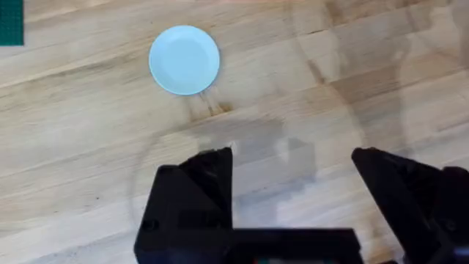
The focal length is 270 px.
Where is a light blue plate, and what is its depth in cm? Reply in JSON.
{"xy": [185, 54], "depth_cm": 44.0}
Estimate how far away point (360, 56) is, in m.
0.461
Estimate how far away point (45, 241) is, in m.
0.422
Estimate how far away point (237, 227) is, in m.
0.439
